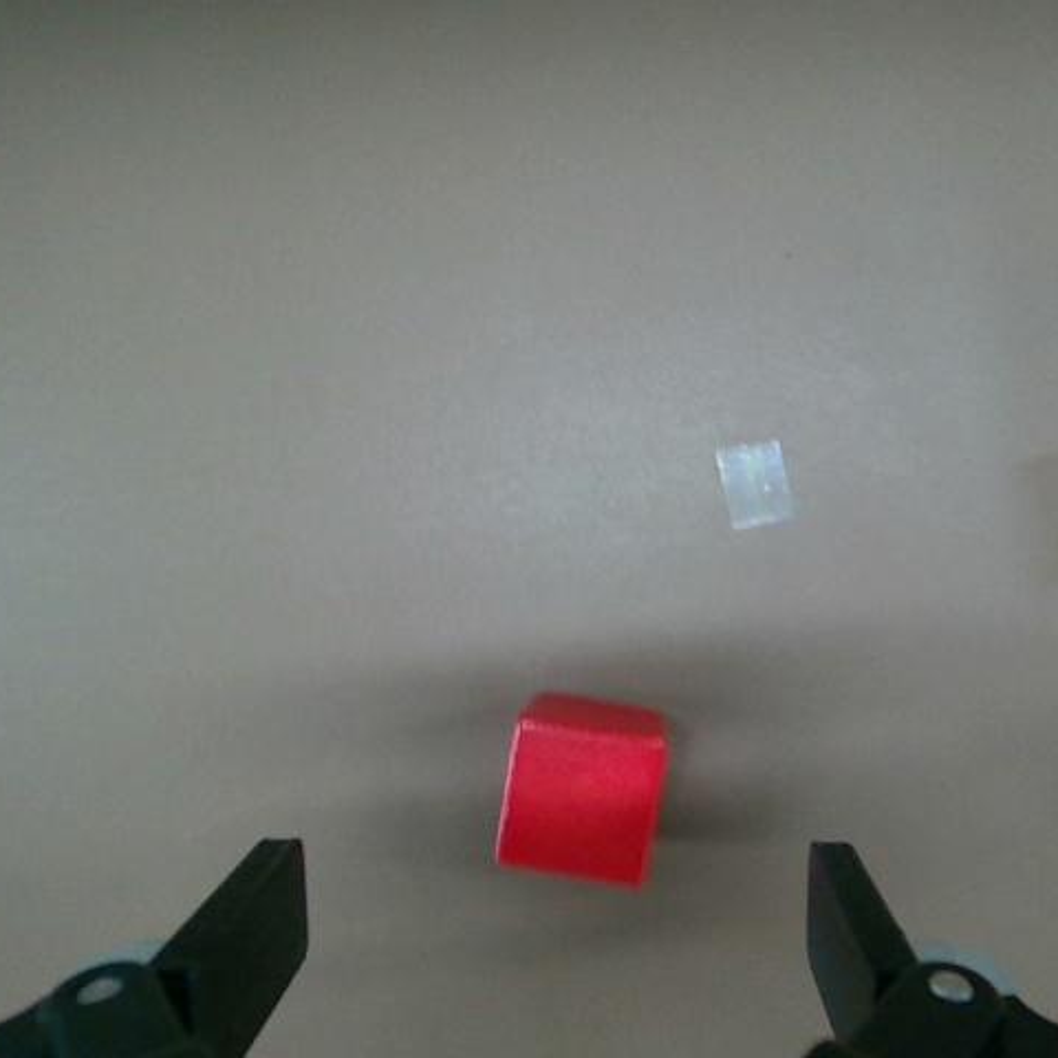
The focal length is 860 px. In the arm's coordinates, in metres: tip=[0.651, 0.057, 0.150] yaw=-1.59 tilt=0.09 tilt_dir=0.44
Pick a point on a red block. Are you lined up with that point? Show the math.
Red block: pixel (585, 783)
Going straight down, the gripper lands at: (595, 727)
Gap right in the picture ≈ -0.004 m
Gap up in the picture ≈ -0.018 m
Picture right, in the arm's axes = (cos(yaw), sin(yaw)) = (cos(-1.59), sin(-1.59)) = (-0.019, -1.000)
Picture up, in the arm's axes = (-sin(yaw), cos(yaw)) = (1.000, -0.019)
Move = gap right · picture right + gap up · picture up = -0.004 · (-0.019, -1.000) + (-0.018) · (1.000, -0.019) = (-0.018, 0.004) m
New position = tip + move = (0.651, 0.057) + (-0.018, 0.004) = (0.633, 0.061) m
Length of the move = √((-0.018)² + 0.004²) = 0.018 m
Lined up (within 0.02 m)? 0.018 < 0.02, so yes
